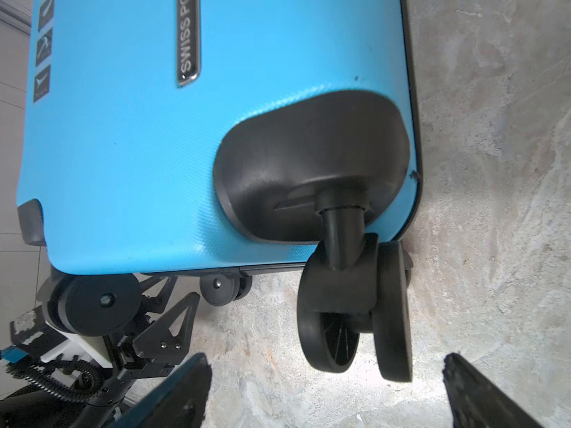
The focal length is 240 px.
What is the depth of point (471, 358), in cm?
23.2
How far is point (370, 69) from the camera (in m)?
0.089
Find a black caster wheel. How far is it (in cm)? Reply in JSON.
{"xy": [389, 312], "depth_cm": 9.0}
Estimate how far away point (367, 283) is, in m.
0.091
